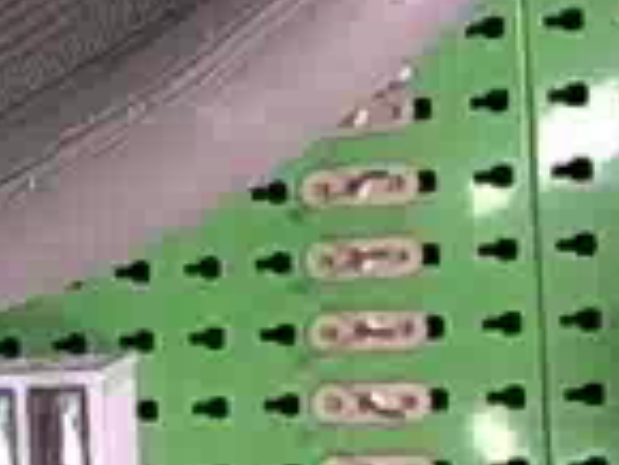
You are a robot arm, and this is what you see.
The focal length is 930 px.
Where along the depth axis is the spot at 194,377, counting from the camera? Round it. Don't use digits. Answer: forty-eight centimetres
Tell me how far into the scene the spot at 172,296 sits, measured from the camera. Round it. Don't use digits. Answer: forty-nine centimetres
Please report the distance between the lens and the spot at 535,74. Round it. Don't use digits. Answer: fifty centimetres
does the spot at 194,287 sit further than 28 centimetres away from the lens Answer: yes
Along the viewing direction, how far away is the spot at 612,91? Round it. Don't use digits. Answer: fifty centimetres
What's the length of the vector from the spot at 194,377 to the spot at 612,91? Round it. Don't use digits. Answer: twenty-five centimetres
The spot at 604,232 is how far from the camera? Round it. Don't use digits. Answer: fifty centimetres
